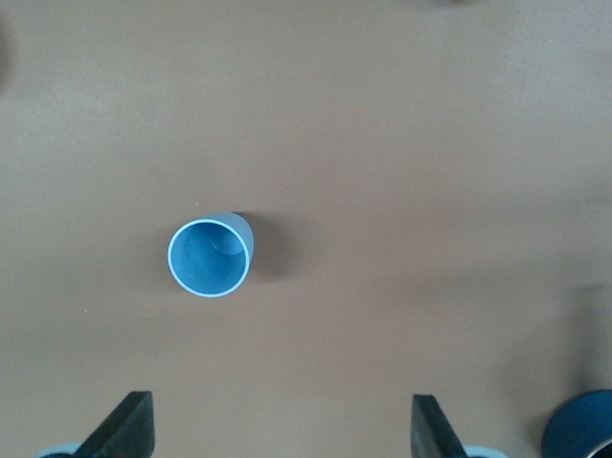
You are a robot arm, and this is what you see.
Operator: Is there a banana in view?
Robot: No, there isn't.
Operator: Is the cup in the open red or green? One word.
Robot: Blue
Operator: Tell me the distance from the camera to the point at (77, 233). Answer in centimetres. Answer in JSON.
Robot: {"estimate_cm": 53.4}
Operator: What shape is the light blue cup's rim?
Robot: The cup's rim is round.
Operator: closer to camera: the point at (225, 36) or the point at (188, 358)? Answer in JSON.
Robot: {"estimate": "point at (225, 36)"}
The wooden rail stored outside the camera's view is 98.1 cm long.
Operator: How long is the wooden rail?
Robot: The wooden rail is 98.1 cm long.
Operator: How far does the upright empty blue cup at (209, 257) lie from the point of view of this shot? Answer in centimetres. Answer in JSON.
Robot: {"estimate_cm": 51.1}
